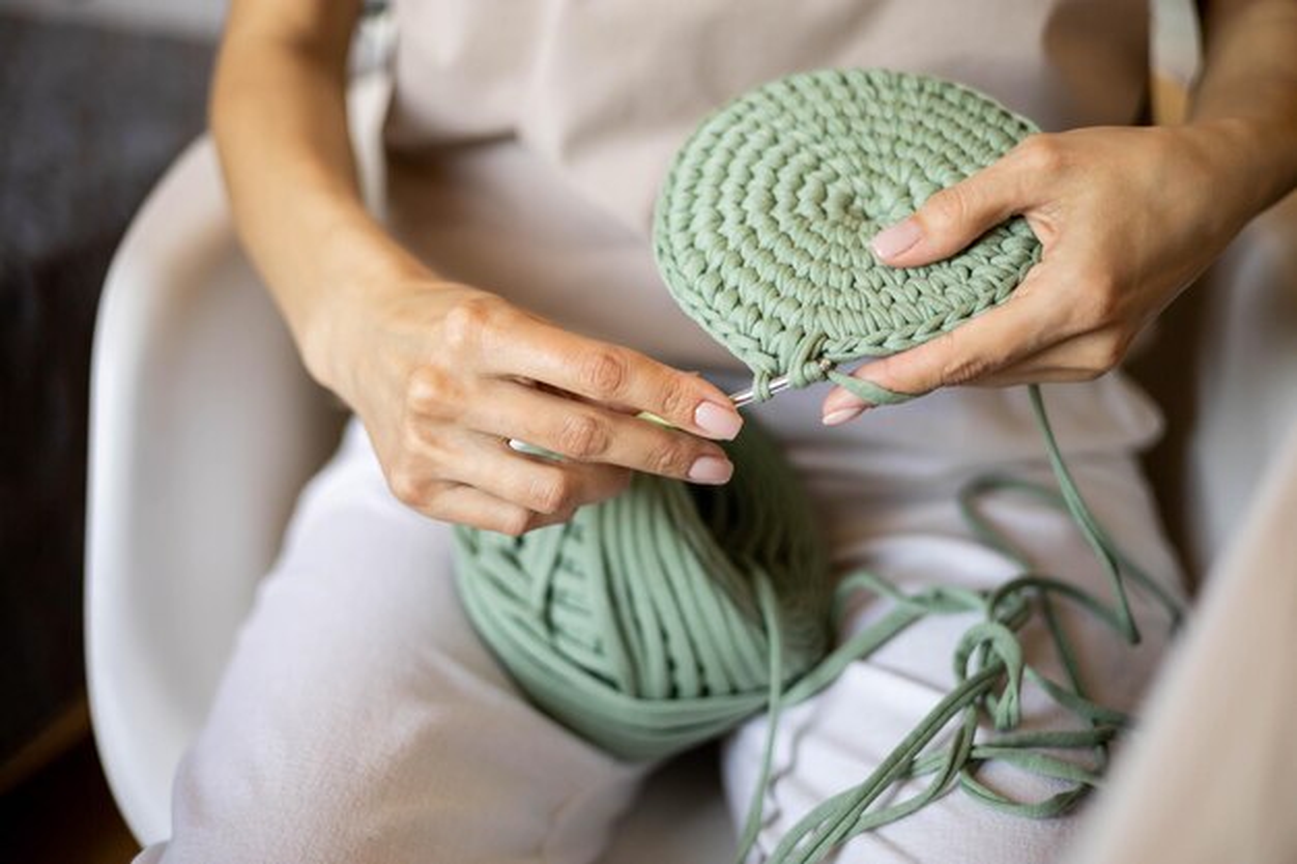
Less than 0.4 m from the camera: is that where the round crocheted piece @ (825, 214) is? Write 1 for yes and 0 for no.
0

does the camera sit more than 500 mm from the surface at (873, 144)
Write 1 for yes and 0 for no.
1

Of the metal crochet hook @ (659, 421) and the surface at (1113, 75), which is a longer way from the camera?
The surface at (1113, 75).

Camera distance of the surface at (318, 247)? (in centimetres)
86.3 cm.

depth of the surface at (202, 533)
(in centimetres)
98.3 cm.

